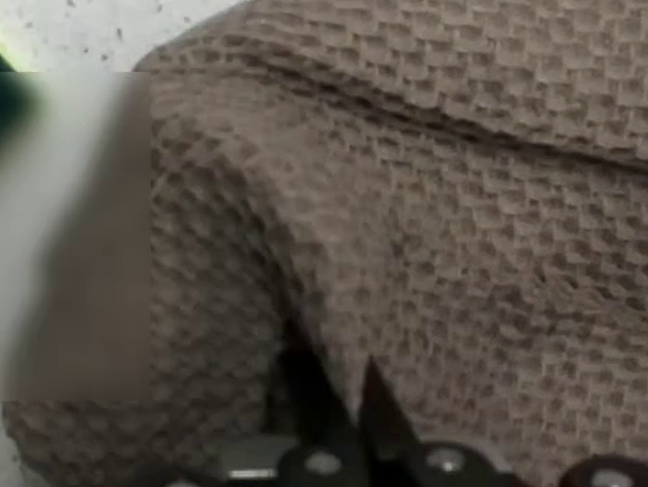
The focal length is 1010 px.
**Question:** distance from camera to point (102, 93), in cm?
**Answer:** Approximately 24.8 centimetres

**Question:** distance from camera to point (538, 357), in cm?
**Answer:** Approximately 22.1 centimetres

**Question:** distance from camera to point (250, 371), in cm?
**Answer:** Approximately 17.1 centimetres

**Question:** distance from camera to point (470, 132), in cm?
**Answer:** Approximately 20.6 centimetres

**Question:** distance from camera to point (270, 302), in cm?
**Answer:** Approximately 16.9 centimetres

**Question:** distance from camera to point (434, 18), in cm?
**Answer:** Approximately 20.4 centimetres

